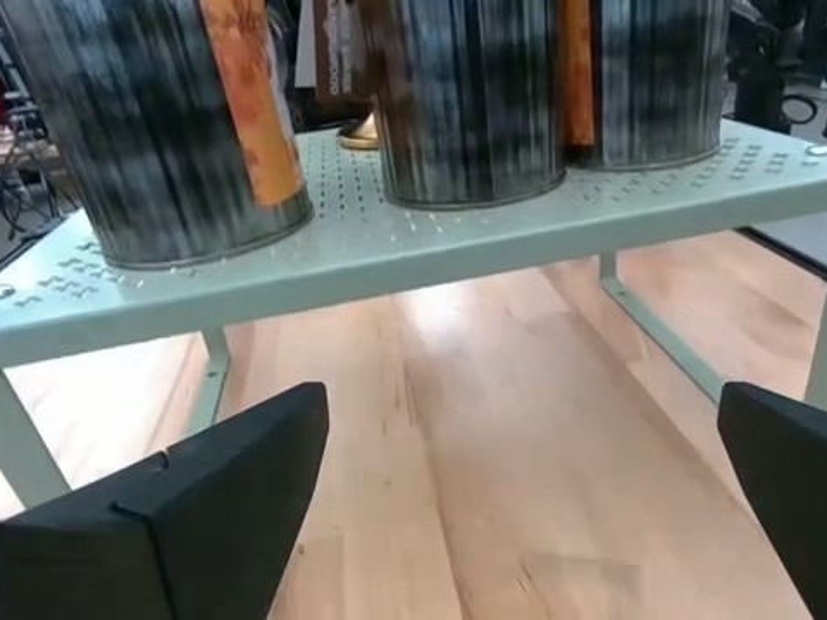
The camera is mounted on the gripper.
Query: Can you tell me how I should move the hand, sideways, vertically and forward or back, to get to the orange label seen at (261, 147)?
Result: 8.2 centimetres left, 4.5 centimetres up and 9.5 centimetres forward to reach the orange label seen at (261, 147).
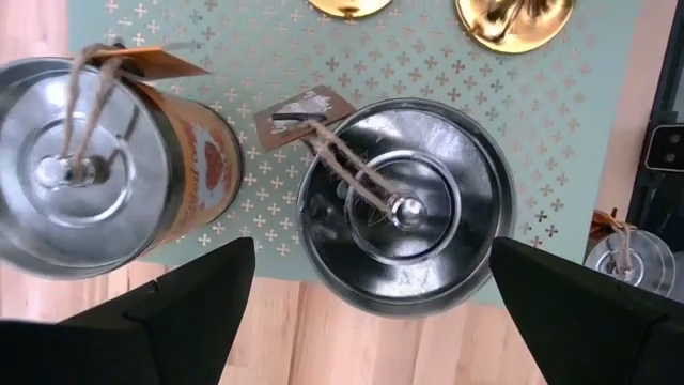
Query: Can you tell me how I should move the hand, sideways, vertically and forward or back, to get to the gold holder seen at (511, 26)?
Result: 8.0 centimetres right, 7.8 centimetres up and 11.2 centimetres forward to reach the gold holder seen at (511, 26).
